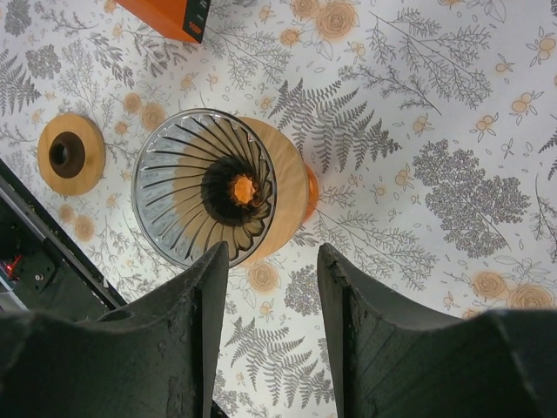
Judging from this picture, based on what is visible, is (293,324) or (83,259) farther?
(83,259)

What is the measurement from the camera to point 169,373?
6.5cm

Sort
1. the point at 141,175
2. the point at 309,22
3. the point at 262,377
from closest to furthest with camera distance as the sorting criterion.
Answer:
the point at 141,175
the point at 309,22
the point at 262,377

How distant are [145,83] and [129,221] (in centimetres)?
19.4

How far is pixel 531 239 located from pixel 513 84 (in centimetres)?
15.6

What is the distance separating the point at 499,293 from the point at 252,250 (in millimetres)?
285

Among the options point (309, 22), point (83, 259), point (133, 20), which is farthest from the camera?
point (83, 259)

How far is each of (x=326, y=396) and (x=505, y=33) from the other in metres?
0.441

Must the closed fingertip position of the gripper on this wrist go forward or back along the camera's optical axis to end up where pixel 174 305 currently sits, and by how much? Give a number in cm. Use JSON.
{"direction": "back", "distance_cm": 6.7}

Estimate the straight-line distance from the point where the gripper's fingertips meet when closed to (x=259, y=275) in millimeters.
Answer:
288

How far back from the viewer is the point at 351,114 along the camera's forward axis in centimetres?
38.5

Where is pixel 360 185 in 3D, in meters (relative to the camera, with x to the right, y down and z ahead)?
(0.095, -0.028, 0.386)

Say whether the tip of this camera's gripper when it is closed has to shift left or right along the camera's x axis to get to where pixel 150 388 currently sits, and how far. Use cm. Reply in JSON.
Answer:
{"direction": "left", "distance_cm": 2.1}

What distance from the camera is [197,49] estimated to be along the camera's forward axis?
0.439 m

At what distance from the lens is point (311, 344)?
1.358ft

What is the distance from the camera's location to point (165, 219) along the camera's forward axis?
25.7cm

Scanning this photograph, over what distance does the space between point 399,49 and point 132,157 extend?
367 mm

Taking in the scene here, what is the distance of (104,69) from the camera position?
0.485m

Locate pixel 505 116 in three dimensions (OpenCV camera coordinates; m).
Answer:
(0.230, -0.094, 0.340)

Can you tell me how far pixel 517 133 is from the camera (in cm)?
33.7

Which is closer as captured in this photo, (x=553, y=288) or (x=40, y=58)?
(x=553, y=288)

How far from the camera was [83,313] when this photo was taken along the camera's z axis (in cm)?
51.6

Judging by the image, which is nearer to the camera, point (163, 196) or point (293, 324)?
point (163, 196)

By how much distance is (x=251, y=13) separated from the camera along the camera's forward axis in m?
0.415

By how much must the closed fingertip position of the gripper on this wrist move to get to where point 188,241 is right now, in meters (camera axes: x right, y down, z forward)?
(-0.064, 0.006, 0.105)

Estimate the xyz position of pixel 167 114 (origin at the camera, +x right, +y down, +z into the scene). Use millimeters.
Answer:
(-147, -129, 458)

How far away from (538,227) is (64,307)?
2.081ft
